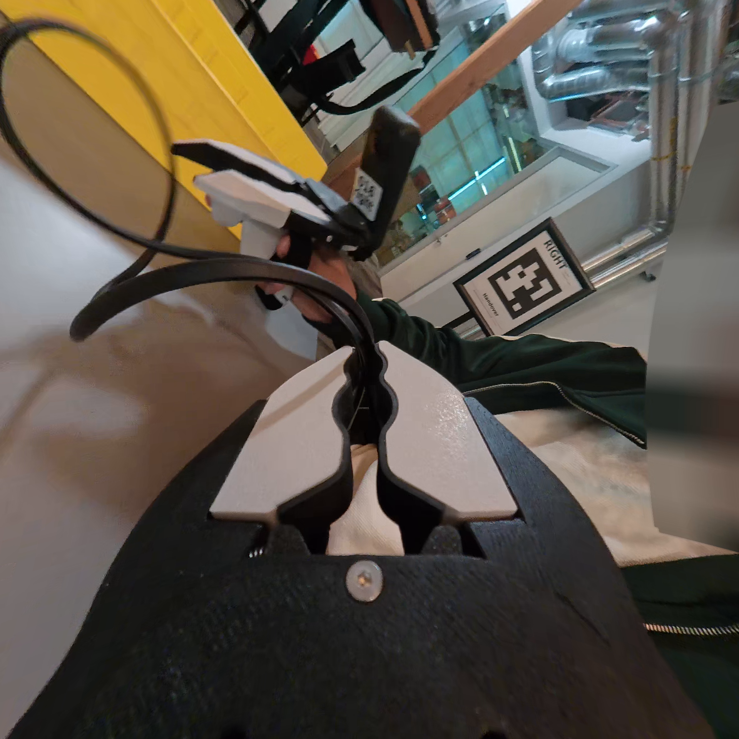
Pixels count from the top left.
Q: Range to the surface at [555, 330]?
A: 2797 mm
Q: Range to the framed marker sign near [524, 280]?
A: 917 mm
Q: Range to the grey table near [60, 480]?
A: 146 mm
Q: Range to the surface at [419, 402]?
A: 94 mm
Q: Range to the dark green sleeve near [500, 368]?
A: 429 mm
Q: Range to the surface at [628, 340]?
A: 2417 mm
